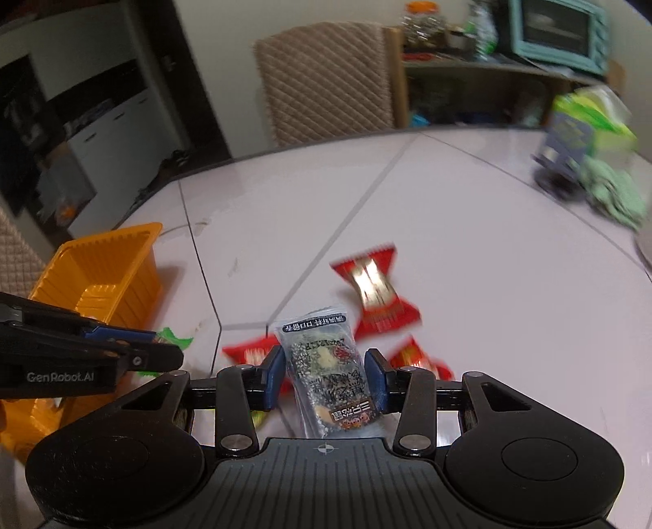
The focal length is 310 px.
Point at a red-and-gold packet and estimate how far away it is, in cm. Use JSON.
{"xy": [386, 313], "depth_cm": 21.1}
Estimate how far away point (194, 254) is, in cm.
33.7
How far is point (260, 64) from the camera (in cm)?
80.9
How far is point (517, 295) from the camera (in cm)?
21.6
